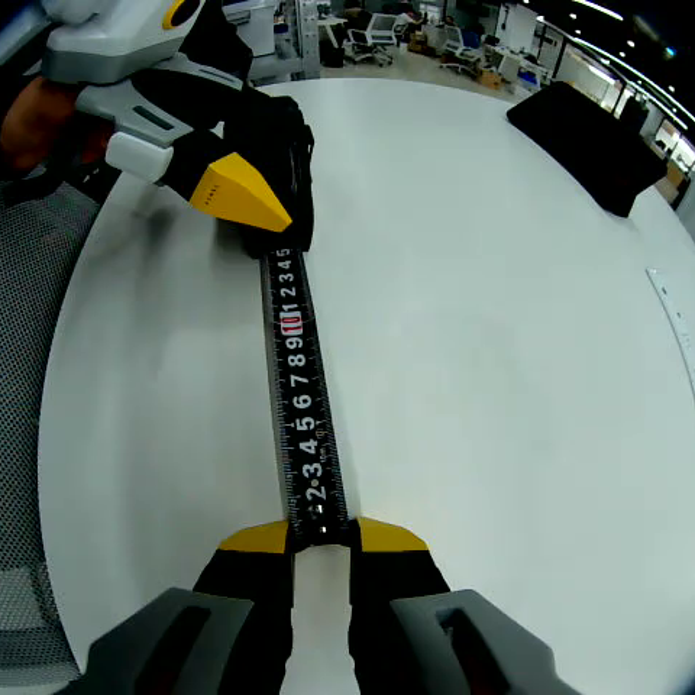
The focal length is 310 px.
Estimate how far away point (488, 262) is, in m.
0.174
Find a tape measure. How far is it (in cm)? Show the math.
Pixel: (306, 437)
Edges: (273, 402), (326, 393)
Apparent size = sqrt((326 - 273)**2 + (402 - 393)**2) = 54 px
Actual size ~ 2.2 cm
Distance = focal length * actual size / apparent size = 310 * 2.2 / 54 = 12.6 cm
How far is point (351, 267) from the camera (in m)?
0.176
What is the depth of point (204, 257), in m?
0.188
